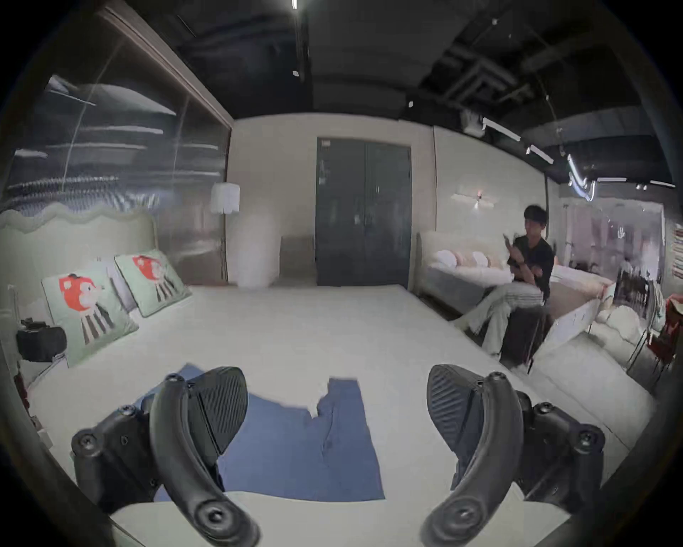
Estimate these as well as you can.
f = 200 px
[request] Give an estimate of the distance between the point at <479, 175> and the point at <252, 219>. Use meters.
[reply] 3.97 metres
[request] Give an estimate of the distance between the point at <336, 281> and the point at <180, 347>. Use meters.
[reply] 2.52 metres
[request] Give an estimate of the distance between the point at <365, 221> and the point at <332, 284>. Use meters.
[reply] 1.05 metres
